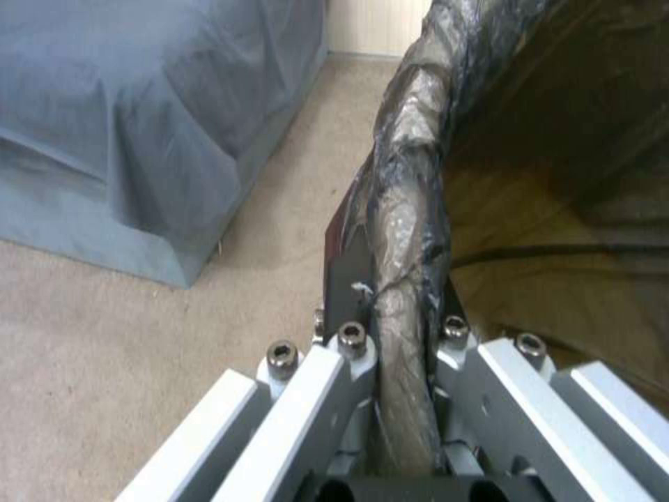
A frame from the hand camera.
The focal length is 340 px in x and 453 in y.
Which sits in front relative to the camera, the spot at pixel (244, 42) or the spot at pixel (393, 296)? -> The spot at pixel (393, 296).
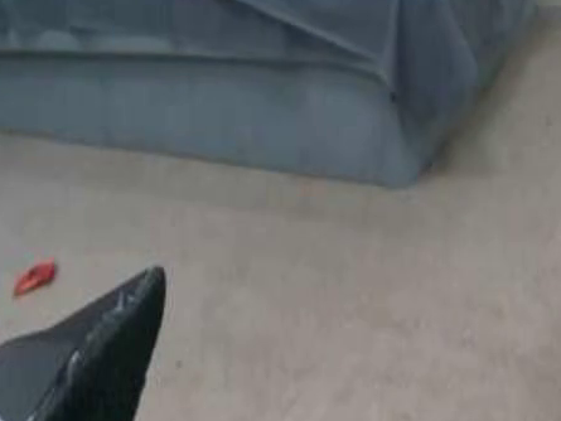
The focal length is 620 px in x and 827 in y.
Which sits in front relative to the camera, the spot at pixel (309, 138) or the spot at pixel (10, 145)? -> The spot at pixel (309, 138).
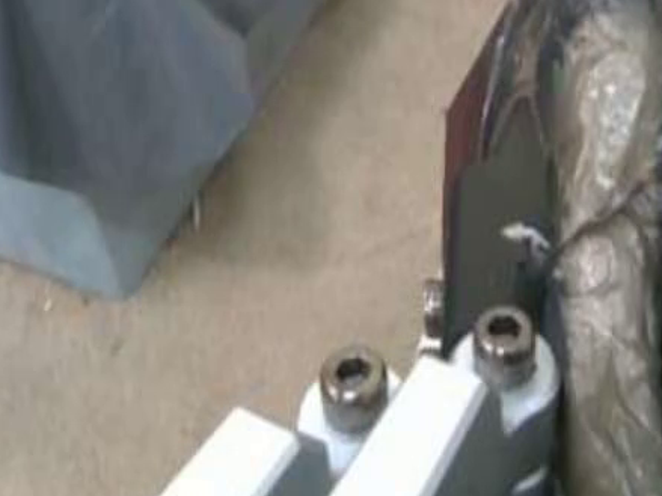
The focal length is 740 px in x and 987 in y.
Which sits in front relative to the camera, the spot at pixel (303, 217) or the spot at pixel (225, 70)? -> The spot at pixel (225, 70).
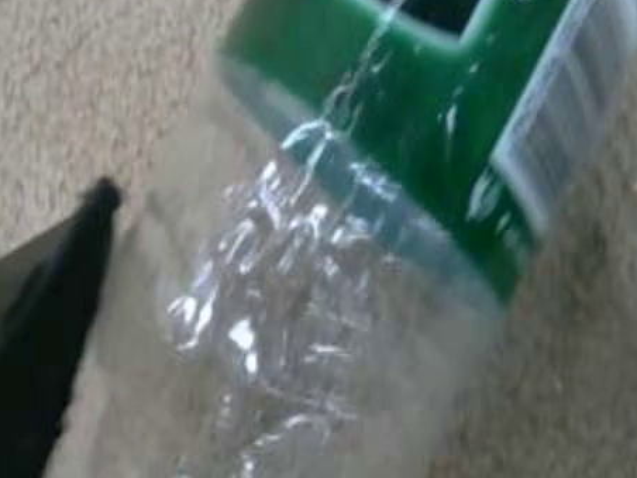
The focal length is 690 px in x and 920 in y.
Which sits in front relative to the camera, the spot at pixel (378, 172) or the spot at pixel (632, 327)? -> The spot at pixel (378, 172).
